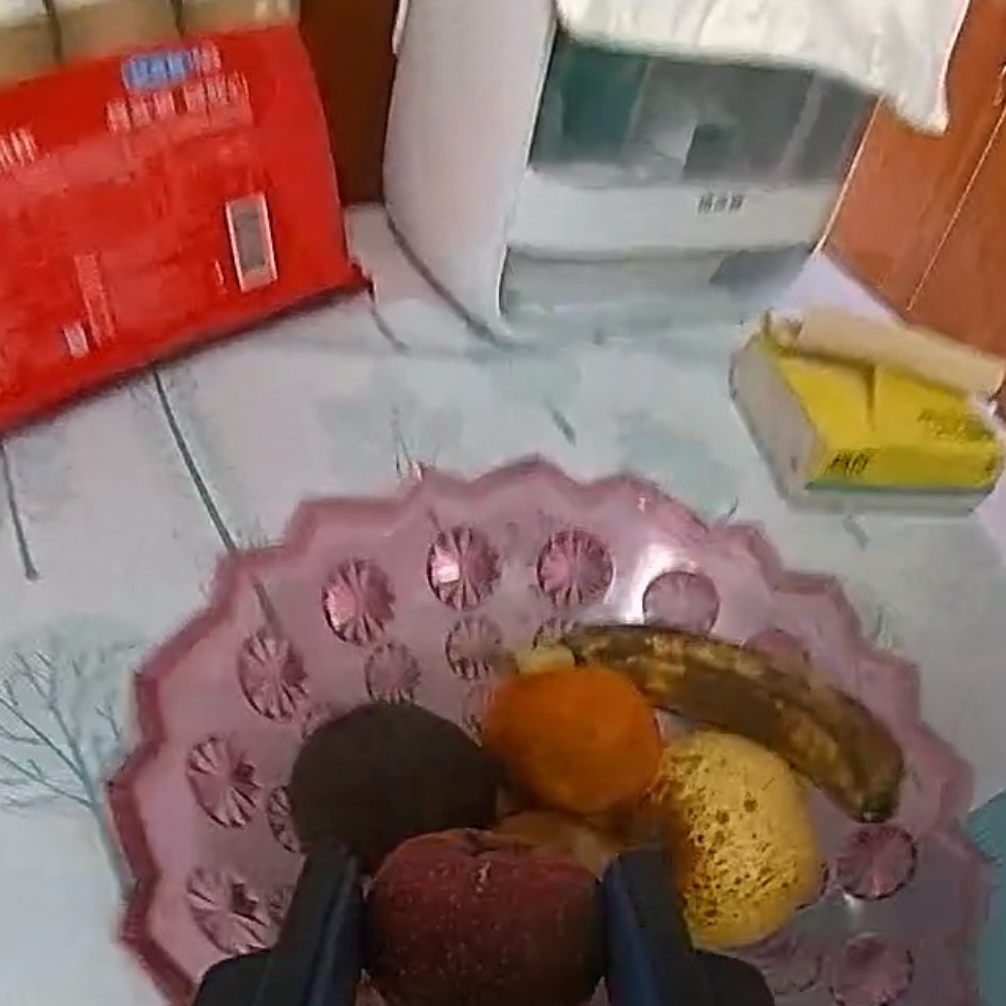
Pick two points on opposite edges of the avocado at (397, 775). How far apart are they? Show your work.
Real span ≈ 6.2 cm
Endpoints: (290, 818), (478, 743)
Span in the image = sqrt((478 - 290)^2 + (818 - 743)^2) = 202 px
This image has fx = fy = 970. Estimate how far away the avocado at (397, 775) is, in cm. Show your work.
Distance = focal length * real span / span in the image = 970 * 6.2 / 202 = 29.8 cm
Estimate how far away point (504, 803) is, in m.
0.306
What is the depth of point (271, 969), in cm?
9.5
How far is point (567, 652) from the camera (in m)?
0.336
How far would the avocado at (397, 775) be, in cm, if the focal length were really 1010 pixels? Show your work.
Distance = focal length * real span / span in the image = 1010 * 6.2 / 202 = 31.0 cm
